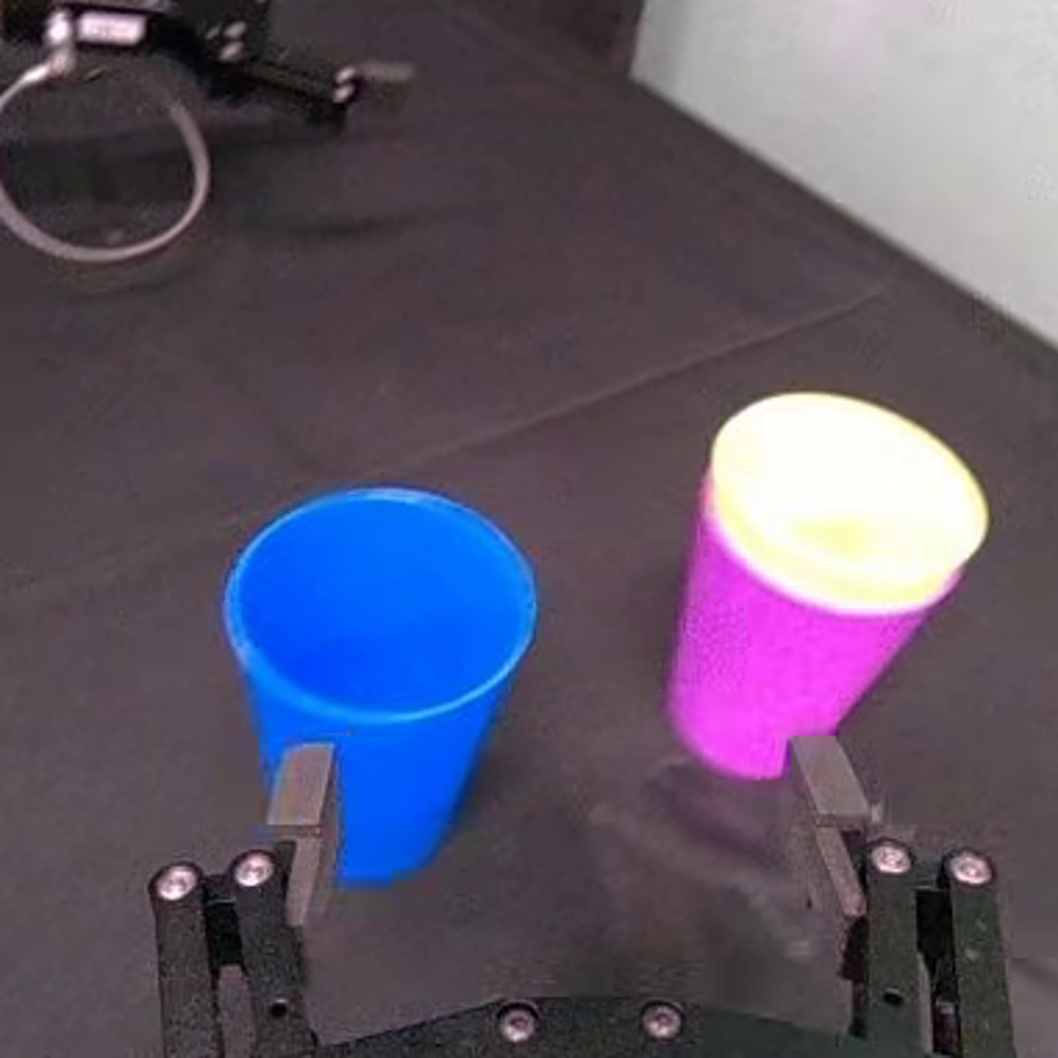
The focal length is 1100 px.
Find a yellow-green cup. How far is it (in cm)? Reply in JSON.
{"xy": [845, 506], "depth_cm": 25.7}
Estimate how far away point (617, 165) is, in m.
0.59
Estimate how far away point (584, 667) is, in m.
0.33
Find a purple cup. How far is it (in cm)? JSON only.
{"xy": [773, 667], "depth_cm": 26.4}
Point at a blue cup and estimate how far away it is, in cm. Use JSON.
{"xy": [387, 662], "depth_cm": 28.3}
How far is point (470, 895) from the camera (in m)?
0.27
